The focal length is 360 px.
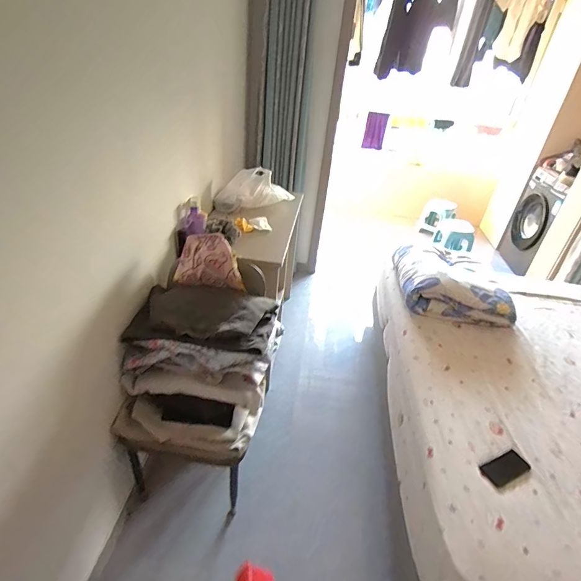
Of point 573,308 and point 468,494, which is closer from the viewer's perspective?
point 468,494

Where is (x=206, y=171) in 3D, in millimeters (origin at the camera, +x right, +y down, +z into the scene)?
(-386, -545, 1663)

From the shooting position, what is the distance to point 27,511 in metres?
1.024

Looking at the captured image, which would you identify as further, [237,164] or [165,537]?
[237,164]

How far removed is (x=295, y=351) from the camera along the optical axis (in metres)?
2.128

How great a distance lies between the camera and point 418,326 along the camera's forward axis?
1.632m

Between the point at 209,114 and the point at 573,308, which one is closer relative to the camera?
the point at 209,114

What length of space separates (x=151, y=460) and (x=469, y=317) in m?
1.485

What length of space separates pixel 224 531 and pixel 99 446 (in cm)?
54.6

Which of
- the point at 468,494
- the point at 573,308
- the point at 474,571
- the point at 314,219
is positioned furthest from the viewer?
the point at 314,219

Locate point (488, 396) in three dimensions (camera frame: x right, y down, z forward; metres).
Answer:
(0.730, 0.391, 1.338)

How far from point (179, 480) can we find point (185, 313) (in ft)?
2.223

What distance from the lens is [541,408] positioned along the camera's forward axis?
131.1 centimetres

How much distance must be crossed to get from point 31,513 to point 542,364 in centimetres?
186.9

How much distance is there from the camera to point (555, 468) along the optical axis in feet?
3.655

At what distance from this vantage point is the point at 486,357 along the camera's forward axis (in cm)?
151.4

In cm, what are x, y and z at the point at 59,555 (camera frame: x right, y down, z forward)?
(-67.7, 77.9, 106.4)

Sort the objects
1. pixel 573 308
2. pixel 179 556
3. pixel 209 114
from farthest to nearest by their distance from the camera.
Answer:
pixel 573 308, pixel 209 114, pixel 179 556

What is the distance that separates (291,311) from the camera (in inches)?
92.18

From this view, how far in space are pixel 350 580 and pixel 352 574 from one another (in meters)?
0.018

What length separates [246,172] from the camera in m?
1.846

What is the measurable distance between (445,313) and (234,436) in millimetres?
1100

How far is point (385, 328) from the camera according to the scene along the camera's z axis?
1834 millimetres
